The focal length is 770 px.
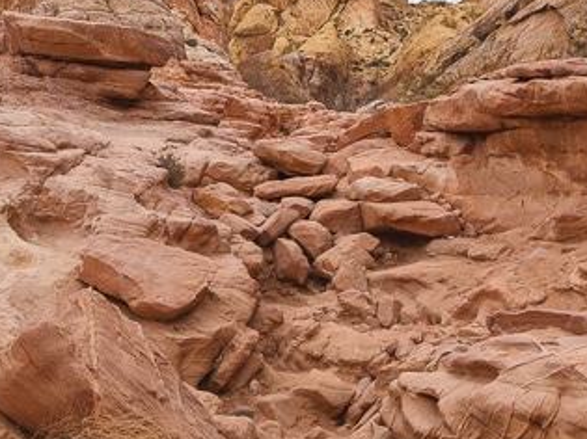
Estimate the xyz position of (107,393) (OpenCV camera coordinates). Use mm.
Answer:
(-968, 899, 4183)

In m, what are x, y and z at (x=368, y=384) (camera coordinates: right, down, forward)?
(0.66, 1.44, 6.91)

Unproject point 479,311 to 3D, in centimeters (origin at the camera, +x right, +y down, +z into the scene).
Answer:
(198, 97, 818)

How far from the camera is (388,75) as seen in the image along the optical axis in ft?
117

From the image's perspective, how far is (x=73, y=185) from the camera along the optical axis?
8329mm

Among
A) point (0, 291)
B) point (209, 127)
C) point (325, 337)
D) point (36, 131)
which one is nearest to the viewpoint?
point (0, 291)

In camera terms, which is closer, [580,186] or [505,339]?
[505,339]

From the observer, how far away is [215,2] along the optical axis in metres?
23.3

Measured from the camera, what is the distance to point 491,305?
815 centimetres

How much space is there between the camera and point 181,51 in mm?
17887

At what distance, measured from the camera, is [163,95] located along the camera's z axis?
12.9 m

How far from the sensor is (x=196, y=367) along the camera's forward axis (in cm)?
684

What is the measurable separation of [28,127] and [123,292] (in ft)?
11.0

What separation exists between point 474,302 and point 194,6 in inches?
608

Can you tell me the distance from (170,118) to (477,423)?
8997 mm

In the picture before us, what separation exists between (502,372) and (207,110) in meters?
9.85

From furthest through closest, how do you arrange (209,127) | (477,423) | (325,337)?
(209,127), (325,337), (477,423)

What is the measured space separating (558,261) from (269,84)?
22.9 m

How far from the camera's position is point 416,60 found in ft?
111

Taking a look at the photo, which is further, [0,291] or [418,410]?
[0,291]

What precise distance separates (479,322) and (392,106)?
19.1ft

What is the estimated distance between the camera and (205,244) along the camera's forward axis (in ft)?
27.8

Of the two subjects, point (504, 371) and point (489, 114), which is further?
point (489, 114)
